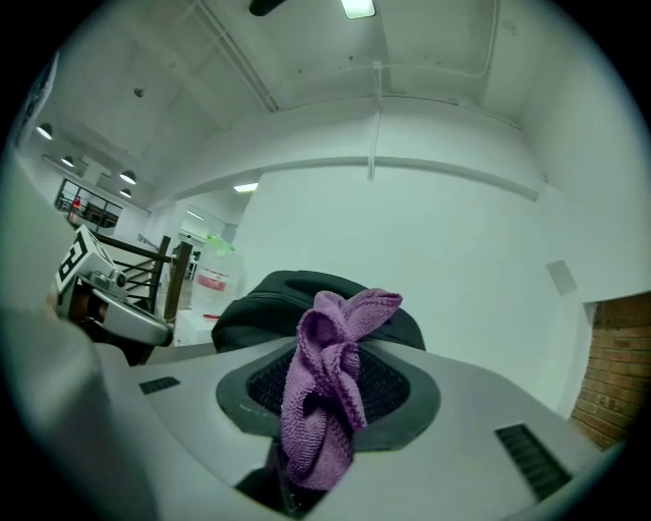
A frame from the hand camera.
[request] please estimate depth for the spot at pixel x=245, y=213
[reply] 122 cm
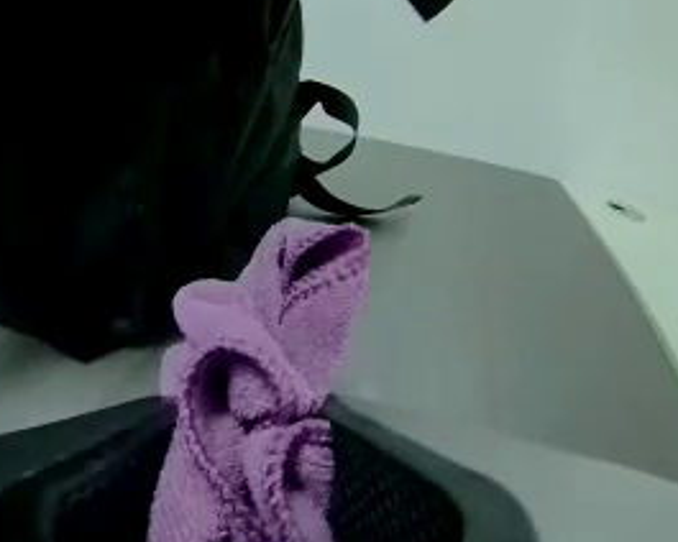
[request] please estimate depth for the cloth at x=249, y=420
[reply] 9 cm
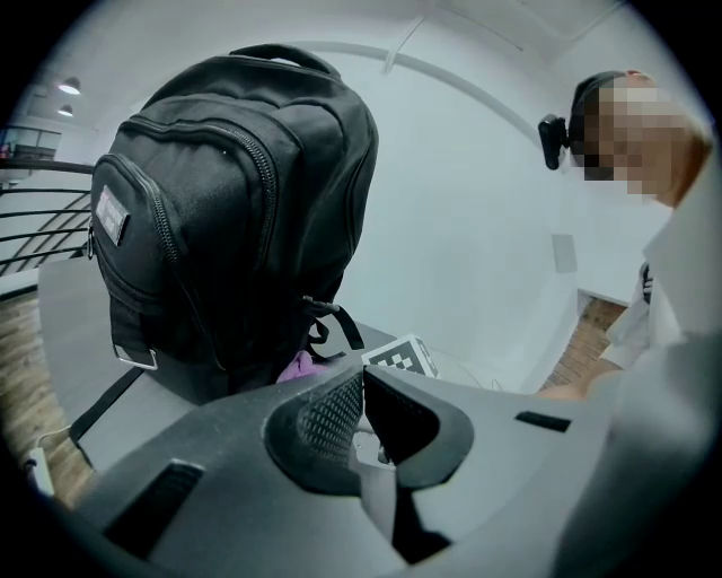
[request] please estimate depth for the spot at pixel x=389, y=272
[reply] 73 cm
